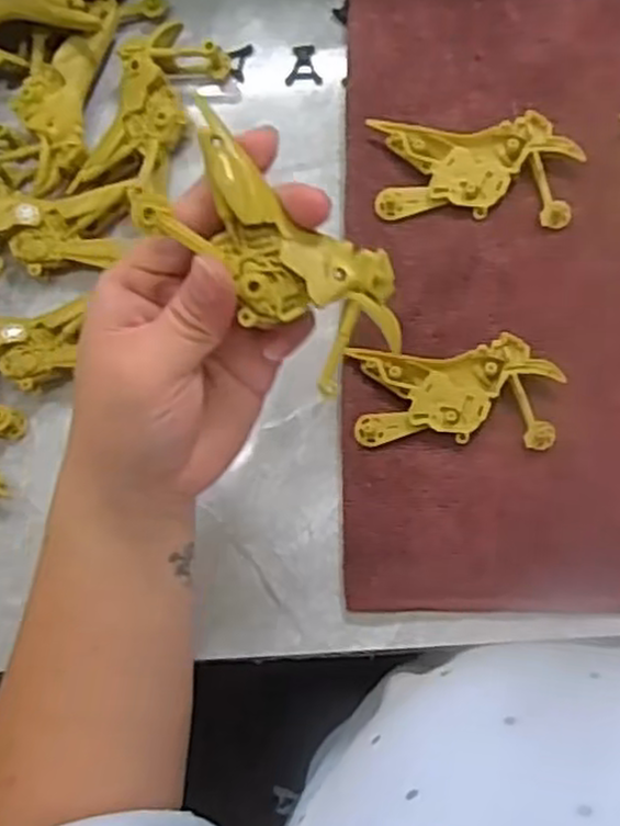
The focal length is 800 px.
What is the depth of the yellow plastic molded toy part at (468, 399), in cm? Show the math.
Edge pixels: (360, 370), (564, 373)
Real span ≈ 10.2 cm
Apparent span = √((564 - 360)² + (373 - 370)²) = 204 px
Distance from the camera = focal length × real span / apparent span = 800 × 10.2 / 204 = 40.0 cm
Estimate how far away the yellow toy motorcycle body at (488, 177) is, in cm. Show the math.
Edge pixels: (384, 144), (585, 154)
Real span ≈ 10.2 cm
Apparent span = √((585 - 384)² + (154 - 144)²) = 201 px
Distance from the camera = focal length × real span / apparent span = 800 × 10.2 / 201 = 40.6 cm
